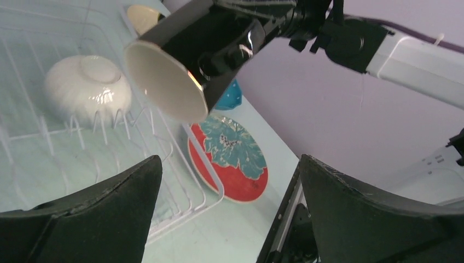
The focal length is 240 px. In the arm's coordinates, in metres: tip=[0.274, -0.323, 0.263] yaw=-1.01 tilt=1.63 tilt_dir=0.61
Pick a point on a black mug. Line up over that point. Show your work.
Black mug: at (187, 57)
Where the gripper would land: (110, 258)
Error right in the image ≈ -0.047 m (measured parallel to the ground, though from here the point appears right of the landing spot)
Error up in the image ≈ 0.063 m
Image right, in the arm's axes = (cos(yaw), sin(yaw)) = (cos(-1.01), sin(-1.01)) = (0.532, -0.847)
Image up, in the arm's axes = (-sin(yaw), cos(yaw)) = (0.847, 0.532)
Move = error right × image right + error up × image up = -0.047 × (0.532, -0.847) + 0.063 × (0.847, 0.532) = (0.028, 0.073) m
Target = tip + move = (0.274, -0.323) + (0.028, 0.073) = (0.302, -0.250) m
Length of the move = √(0.028² + 0.073²) = 0.078 m
Lined up before the move (within 0.02 m)? 0.078 ≥ 0.02, so no
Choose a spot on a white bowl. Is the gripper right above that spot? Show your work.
White bowl: at (87, 87)
Where the gripper would land: (110, 258)
Error right in the image ≈ -0.115 m
Error up in the image ≈ 0.167 m
Image right, in the arm's axes = (cos(yaw), sin(yaw)) = (cos(-1.01), sin(-1.01)) = (0.532, -0.847)
Image up, in the arm's axes = (-sin(yaw), cos(yaw)) = (0.847, 0.532)
Move = error right × image right + error up × image up = -0.115 × (0.532, -0.847) + 0.167 × (0.847, 0.532) = (0.080, 0.186) m
Target = tip + move = (0.274, -0.323) + (0.080, 0.186) = (0.354, -0.137) m
Length of the move = √(0.080² + 0.186²) = 0.202 m
Lined up (within 0.02 m)? 0.202 ≥ 0.02, so no
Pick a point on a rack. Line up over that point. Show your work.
Rack: at (60, 156)
Where the gripper would land: (110, 258)
Error right in the image ≈ -0.107 m
Error up in the image ≈ 0.108 m
Image right, in the arm's axes = (cos(yaw), sin(yaw)) = (cos(-1.01), sin(-1.01)) = (0.532, -0.847)
Image up, in the arm's axes = (-sin(yaw), cos(yaw)) = (0.847, 0.532)
Move = error right × image right + error up × image up = -0.107 × (0.532, -0.847) + 0.108 × (0.847, 0.532) = (0.035, 0.148) m
Target = tip + move = (0.274, -0.323) + (0.035, 0.148) = (0.309, -0.175) m
Length of the move = √(0.035² + 0.148²) = 0.152 m
Lined up before the move (within 0.02 m)? 0.152 ≥ 0.02, so no
